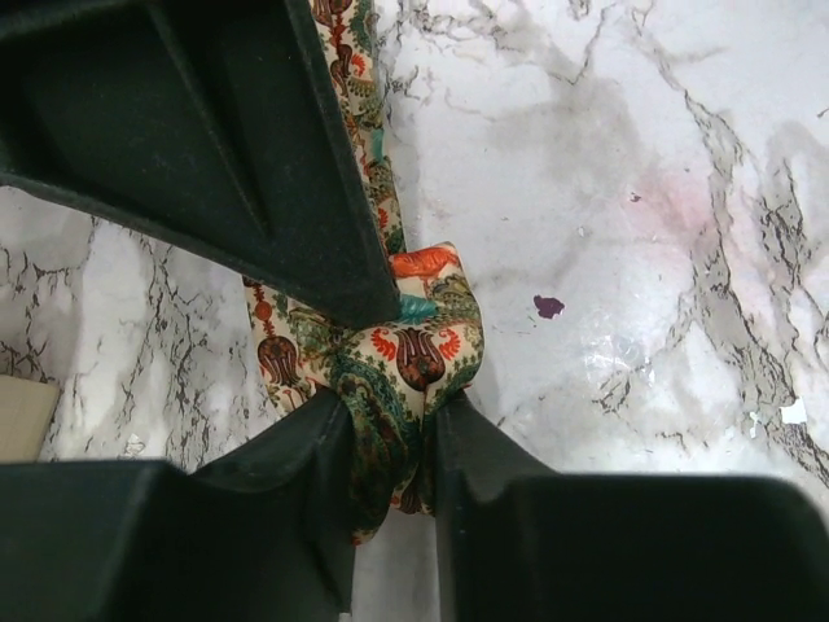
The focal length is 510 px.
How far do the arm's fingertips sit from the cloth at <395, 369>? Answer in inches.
about 1.5 in
